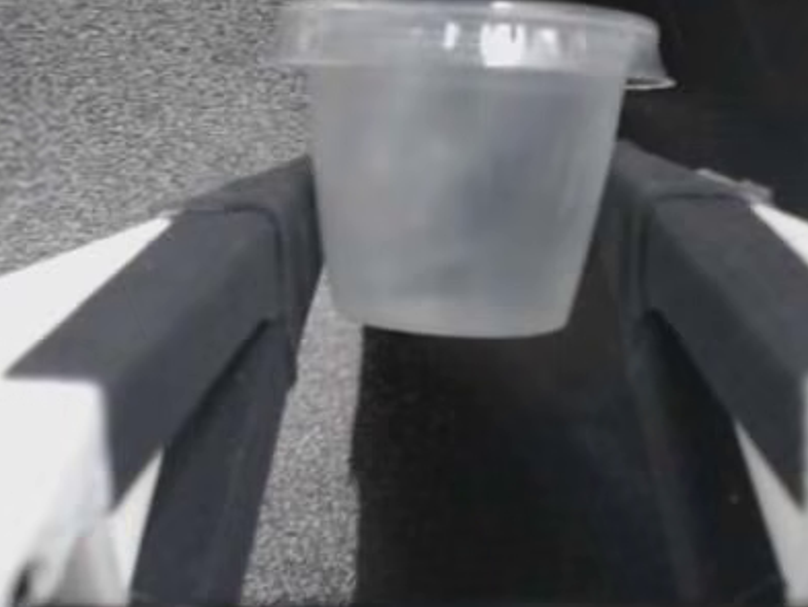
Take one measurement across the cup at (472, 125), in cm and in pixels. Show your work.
Real span ≈ 2.8 cm
Edge pixels: (472, 1), (472, 336)
Apparent span = 336 − 1 = 335 px
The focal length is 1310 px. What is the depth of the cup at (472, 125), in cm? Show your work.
Depth = focal length × real span / apparent span = 1310 × 2.8 / 335 = 10.9 cm
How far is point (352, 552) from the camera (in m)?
0.15
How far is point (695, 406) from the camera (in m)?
0.10
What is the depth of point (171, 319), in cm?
8.1
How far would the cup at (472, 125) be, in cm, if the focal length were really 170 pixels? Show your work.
Depth = focal length × real span / apparent span = 170 × 2.8 / 335 = 1.4 cm
